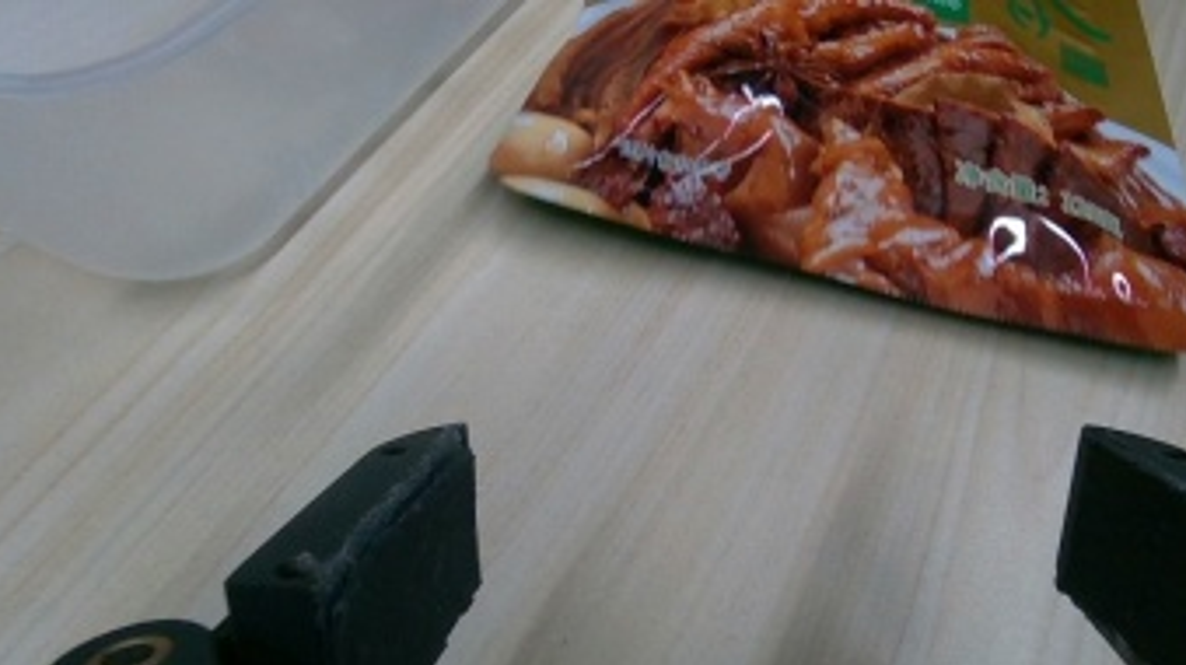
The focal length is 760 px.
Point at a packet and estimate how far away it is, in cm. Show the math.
Location: (907, 148)
Edge pixels: (553, 61), (1185, 184)
Span in pixels = √((1185 - 553)² + (184 - 61)²) = 644 px
Physical span ≈ 15.6 cm
Depth = focal length × physical span / span in pixels = 760 × 15.6 / 644 = 18.4 cm
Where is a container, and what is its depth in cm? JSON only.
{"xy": [169, 117], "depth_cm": 10.8}
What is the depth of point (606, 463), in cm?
13.9
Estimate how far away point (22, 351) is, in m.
0.132
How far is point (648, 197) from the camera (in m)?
0.162
